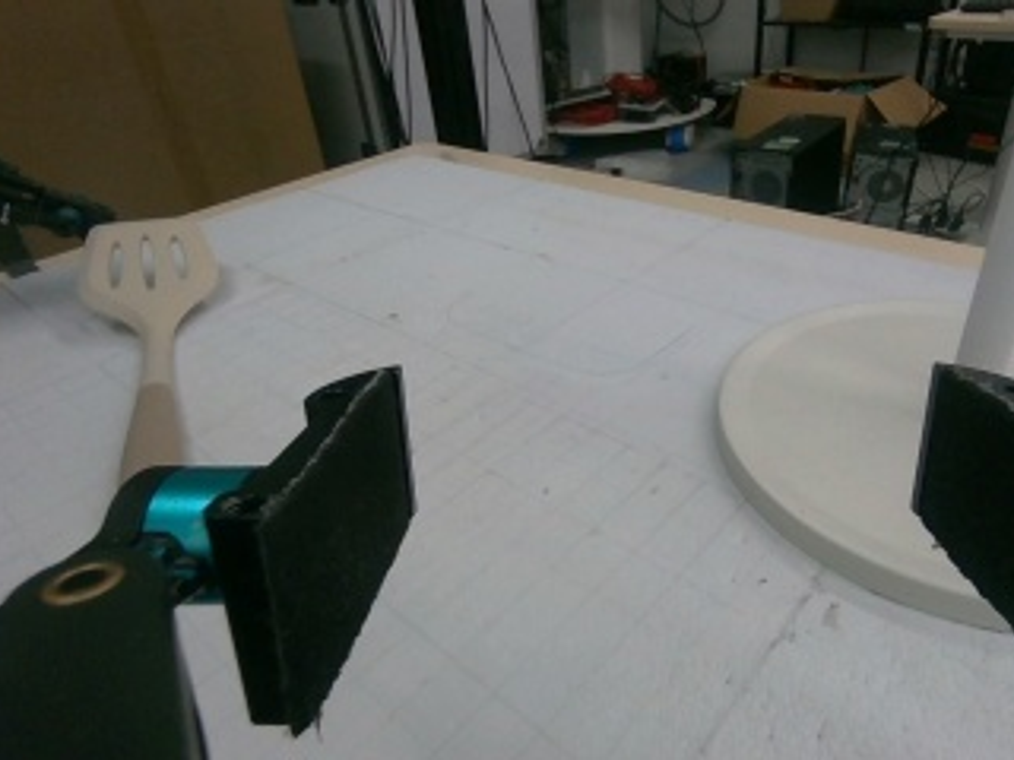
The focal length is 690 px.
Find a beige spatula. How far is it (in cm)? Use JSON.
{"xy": [150, 270], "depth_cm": 46.1}
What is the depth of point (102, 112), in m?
1.61
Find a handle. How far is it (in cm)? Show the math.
Pixel: (156, 422)
Edge pixels: (128, 432), (179, 432)
Apparent size = 179 − 128 = 51 px
Physical size ≈ 2.5 cm
Distance = focal length × physical size ÷ apparent size = 690 × 2.5 ÷ 51 = 33.8 cm
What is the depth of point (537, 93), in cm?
261.0
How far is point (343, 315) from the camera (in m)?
0.43
